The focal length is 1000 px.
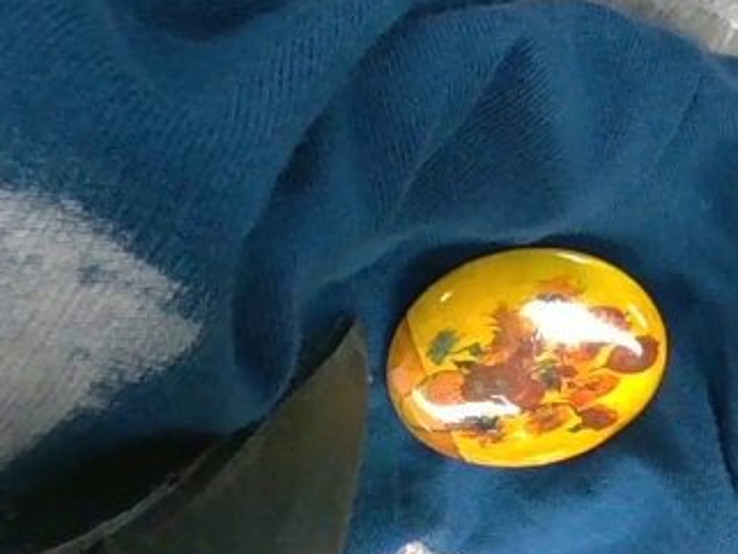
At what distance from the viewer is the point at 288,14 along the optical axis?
106mm

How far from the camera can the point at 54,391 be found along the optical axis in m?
0.084

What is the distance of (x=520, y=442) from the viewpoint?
163 mm

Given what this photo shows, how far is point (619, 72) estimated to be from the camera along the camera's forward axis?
12.0 centimetres

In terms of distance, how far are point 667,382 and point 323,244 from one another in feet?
0.253

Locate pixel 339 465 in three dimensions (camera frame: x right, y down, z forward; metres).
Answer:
(-0.003, 0.025, 0.136)

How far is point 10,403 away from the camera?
84 mm

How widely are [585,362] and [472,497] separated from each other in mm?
37

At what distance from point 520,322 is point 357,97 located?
0.056m

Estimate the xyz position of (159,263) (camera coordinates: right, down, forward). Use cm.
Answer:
(-1.5, -0.1, 8.1)

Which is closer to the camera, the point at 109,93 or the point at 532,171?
the point at 109,93

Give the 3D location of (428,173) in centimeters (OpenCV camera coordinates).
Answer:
(0.8, -1.3, 12.3)

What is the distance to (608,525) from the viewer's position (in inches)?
6.83

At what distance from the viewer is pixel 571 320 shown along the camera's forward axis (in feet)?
0.487

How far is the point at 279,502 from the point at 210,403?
23 mm

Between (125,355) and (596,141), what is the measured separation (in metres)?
0.065

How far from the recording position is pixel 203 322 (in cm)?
8.6

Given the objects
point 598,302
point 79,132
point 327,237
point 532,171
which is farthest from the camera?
point 598,302

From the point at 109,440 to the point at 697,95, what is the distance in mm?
82

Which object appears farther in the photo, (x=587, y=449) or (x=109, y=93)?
(x=587, y=449)

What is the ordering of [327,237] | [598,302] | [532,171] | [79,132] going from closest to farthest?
[79,132] → [327,237] → [532,171] → [598,302]

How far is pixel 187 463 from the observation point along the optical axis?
0.098m

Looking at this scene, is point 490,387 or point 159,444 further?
point 490,387
